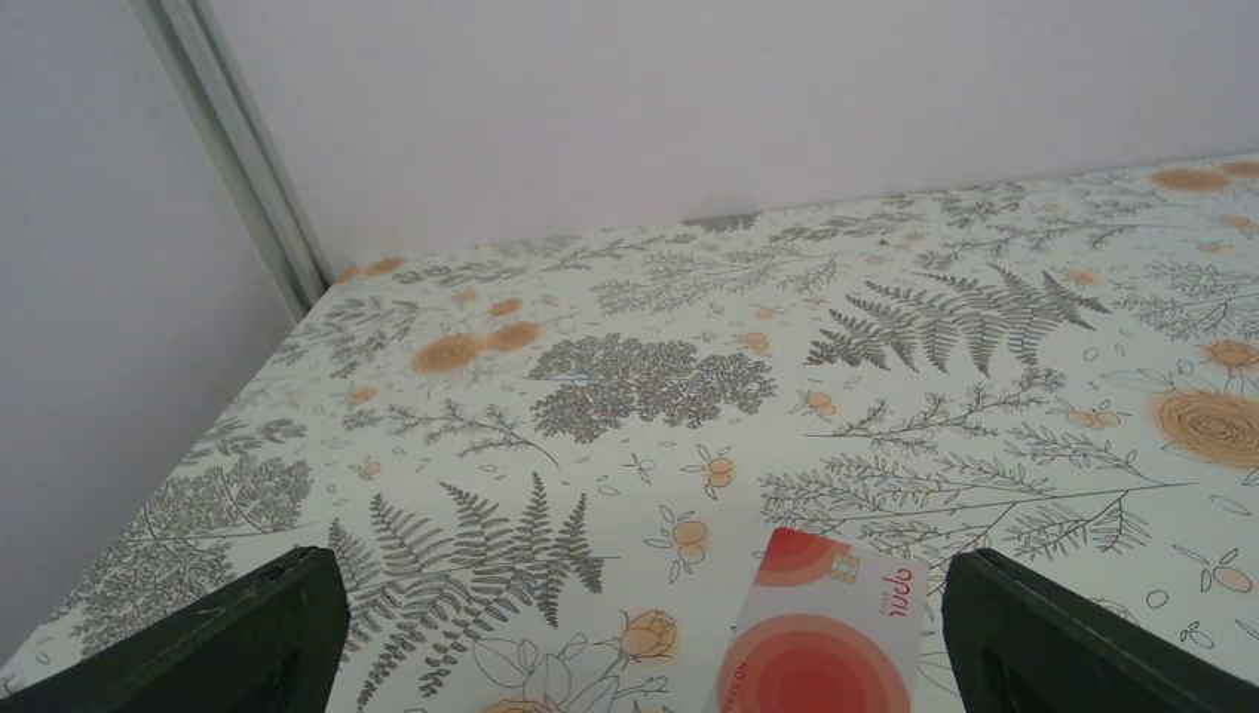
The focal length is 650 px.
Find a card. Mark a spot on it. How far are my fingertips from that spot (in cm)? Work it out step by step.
Where the fingertips would meet: at (644, 587), depth ≈ 9.5 cm
Card: at (824, 649), depth ≈ 19.9 cm
Ahead = object depth - fingertip depth = 19.9 - 9.5 = 10.4 cm
Right of the fingertips ≈ 5.8 cm
Down from the fingertips ≈ 5.8 cm
Total distance = √(ahead² + right² + down²) = √(10.4² + 5.8² + 5.8²) = 13.2 cm
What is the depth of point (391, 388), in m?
0.36
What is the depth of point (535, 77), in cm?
43.3
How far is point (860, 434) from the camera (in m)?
0.27
